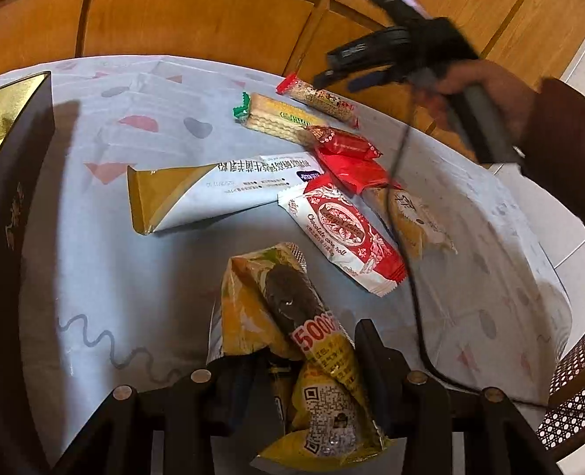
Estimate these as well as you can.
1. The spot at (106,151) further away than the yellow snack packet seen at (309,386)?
Yes.
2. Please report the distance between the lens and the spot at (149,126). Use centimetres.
18 cm.
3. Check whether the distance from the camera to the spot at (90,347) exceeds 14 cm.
No.
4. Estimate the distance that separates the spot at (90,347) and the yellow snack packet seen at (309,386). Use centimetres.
9 cm.
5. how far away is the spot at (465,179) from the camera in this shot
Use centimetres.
47 cm.
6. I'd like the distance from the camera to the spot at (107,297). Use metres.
0.09 m.
